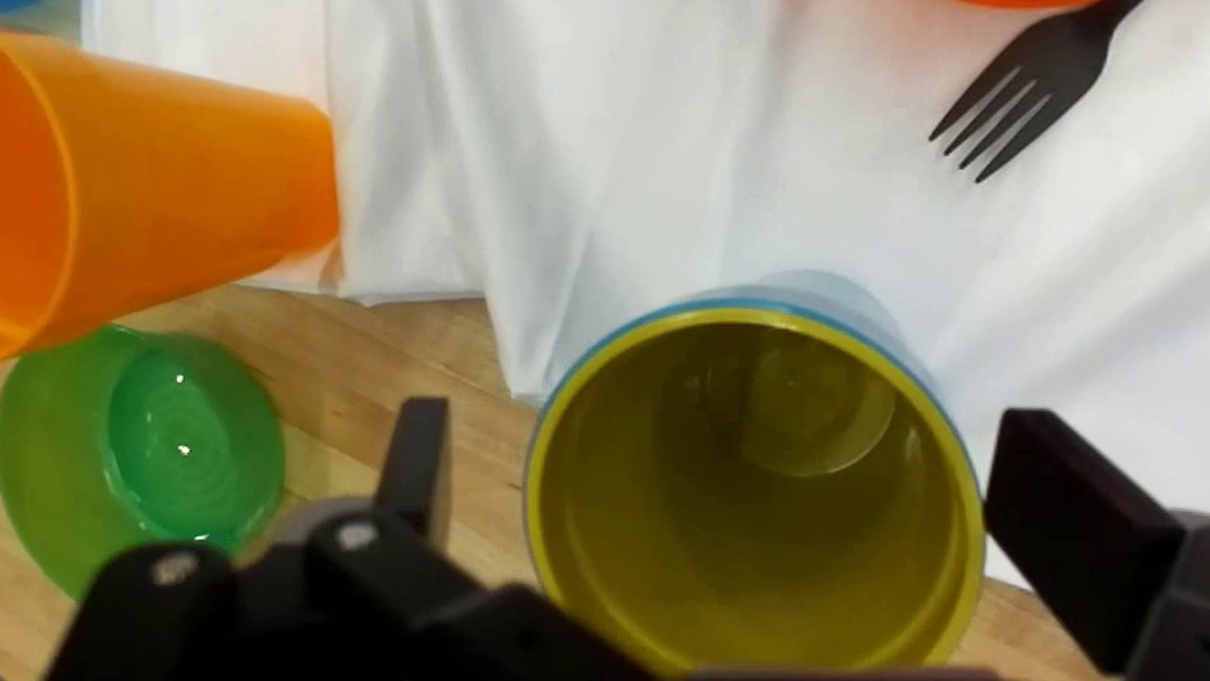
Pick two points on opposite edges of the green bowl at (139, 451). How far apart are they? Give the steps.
Real size: about 11.5 cm
Opposite edges: (1, 489), (273, 410)
Size in pixels = sqrt((273 - 1)^2 + (489 - 410)^2) = 283 px
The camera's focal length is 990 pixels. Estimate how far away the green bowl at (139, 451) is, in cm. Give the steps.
Distance = focal length * real size / size in pixels = 990 * 11.5 / 283 = 40.2 cm
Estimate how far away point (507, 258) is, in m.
0.34
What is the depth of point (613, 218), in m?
0.34
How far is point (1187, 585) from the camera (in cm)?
10.5
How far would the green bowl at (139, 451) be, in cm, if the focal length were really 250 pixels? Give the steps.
Distance = focal length * real size / size in pixels = 250 * 11.5 / 283 = 10.2 cm
